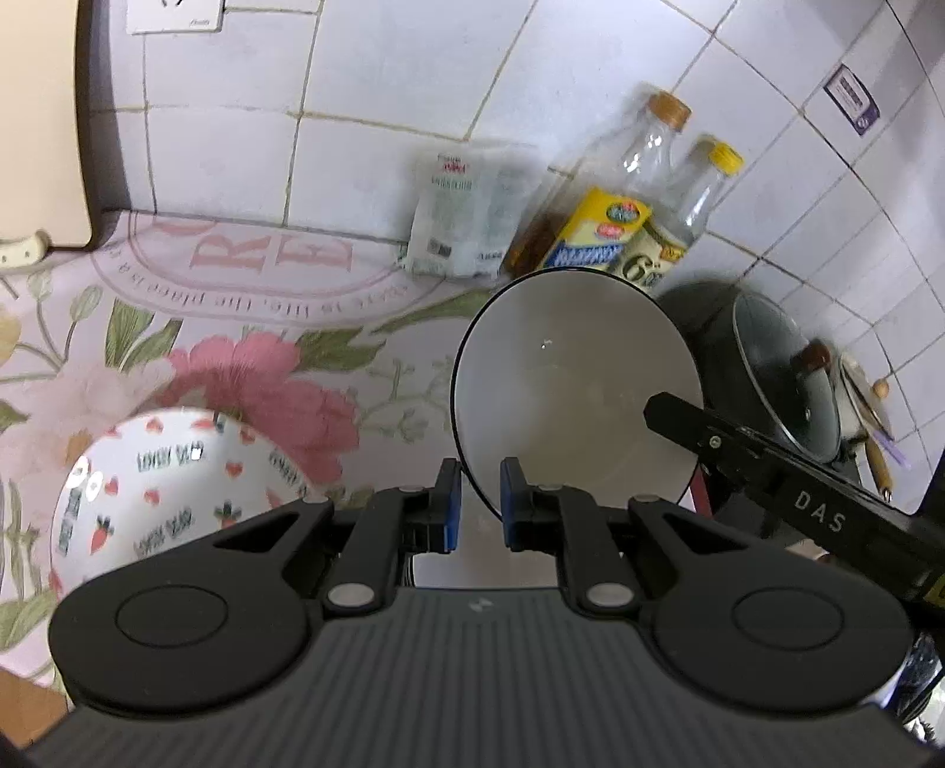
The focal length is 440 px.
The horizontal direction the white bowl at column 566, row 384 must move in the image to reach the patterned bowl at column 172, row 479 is left.
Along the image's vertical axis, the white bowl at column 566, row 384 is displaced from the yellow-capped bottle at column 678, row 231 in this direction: down.
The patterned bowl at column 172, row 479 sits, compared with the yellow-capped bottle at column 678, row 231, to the left in the photo.
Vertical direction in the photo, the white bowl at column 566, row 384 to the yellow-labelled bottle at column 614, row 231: up.
